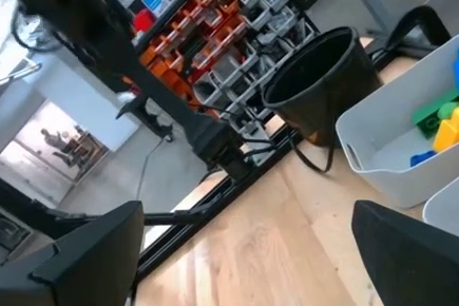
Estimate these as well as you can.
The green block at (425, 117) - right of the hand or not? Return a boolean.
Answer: true
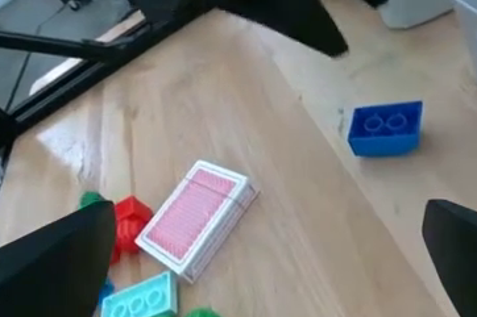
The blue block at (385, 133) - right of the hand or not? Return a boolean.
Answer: true
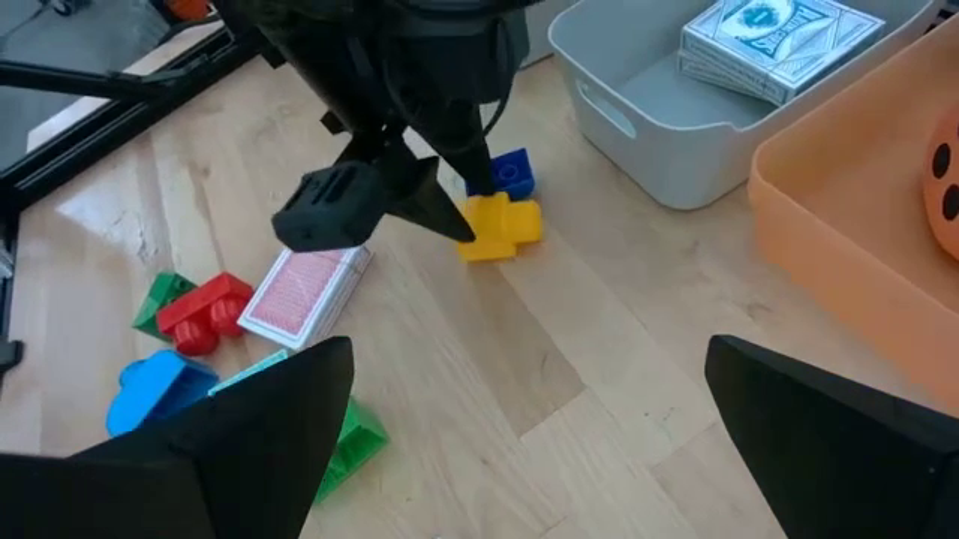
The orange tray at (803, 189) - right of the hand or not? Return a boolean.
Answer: true
